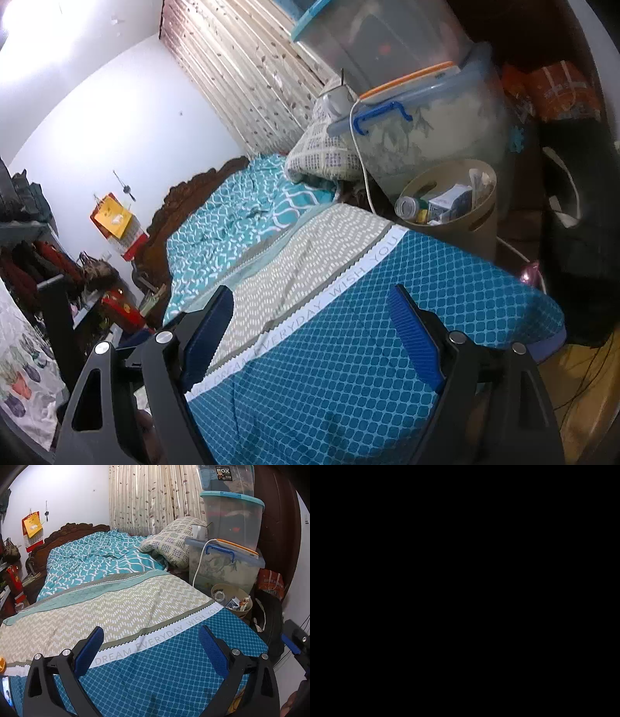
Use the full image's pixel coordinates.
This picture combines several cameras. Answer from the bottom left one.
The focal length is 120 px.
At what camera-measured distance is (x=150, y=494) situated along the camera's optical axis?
1.208 m

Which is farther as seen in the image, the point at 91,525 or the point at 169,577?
the point at 91,525

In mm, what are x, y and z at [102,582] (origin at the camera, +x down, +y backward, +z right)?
(-63, -566, -251)

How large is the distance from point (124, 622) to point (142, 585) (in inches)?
9.22

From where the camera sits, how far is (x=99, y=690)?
0.564 ft

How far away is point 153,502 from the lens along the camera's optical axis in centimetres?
125.9

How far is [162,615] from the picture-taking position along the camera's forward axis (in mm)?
371

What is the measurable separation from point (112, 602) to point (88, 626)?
139mm

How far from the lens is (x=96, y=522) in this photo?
72.59 inches

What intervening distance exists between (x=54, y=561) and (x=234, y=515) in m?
2.004

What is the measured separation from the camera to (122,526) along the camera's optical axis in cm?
191.5

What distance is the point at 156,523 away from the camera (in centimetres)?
143.4

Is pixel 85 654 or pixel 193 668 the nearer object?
pixel 85 654

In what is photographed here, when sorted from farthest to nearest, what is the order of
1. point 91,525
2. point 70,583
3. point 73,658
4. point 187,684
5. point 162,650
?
1. point 91,525
2. point 70,583
3. point 162,650
4. point 187,684
5. point 73,658

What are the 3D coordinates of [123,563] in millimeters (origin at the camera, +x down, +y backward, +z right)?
(-223, -801, -204)

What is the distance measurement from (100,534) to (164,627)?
7.187 feet

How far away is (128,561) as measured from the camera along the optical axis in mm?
804
